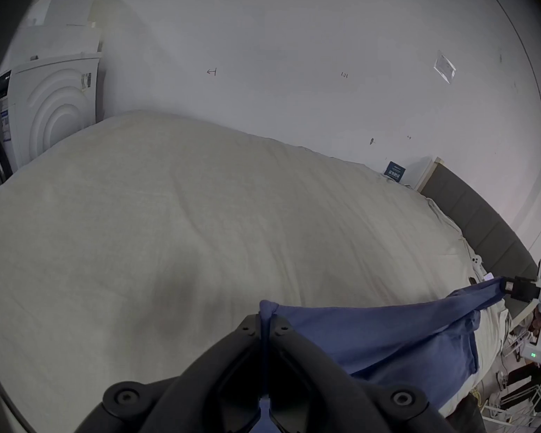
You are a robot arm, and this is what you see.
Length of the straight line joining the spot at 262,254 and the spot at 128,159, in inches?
That's roughly 16 inches.
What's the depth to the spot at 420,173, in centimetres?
About 124 centimetres.
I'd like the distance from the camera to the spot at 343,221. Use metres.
I'd estimate 0.49 metres.
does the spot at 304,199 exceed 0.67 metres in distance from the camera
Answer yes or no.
No.
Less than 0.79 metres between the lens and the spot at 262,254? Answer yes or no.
Yes.
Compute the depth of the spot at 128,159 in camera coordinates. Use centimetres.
Looks like 41 centimetres.
